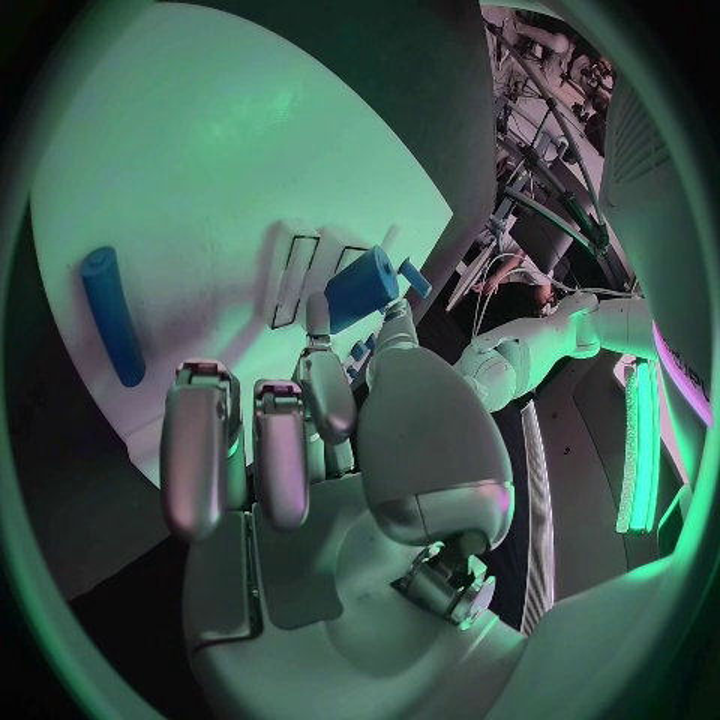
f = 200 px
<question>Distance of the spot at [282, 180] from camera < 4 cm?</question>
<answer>No.</answer>
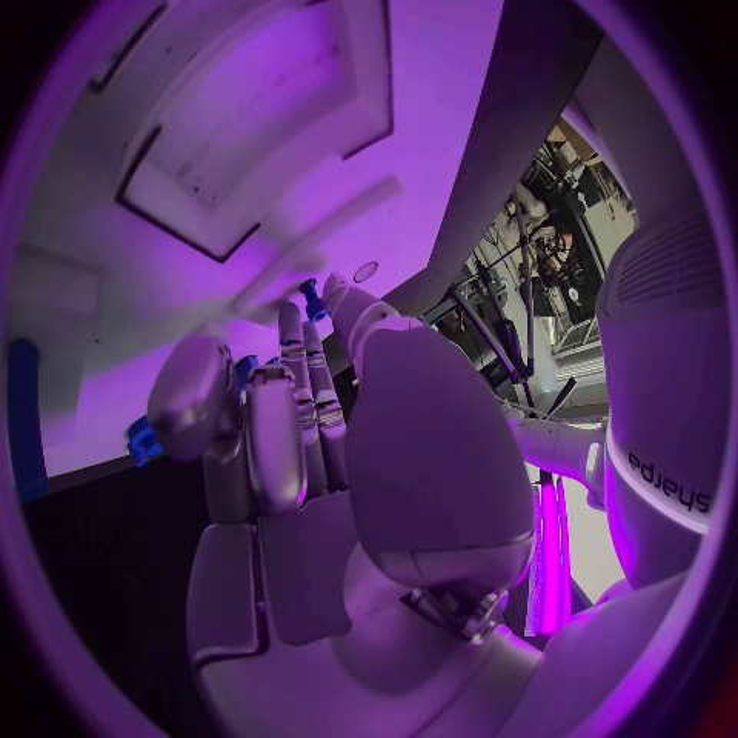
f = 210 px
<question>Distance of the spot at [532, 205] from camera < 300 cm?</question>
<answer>Yes.</answer>
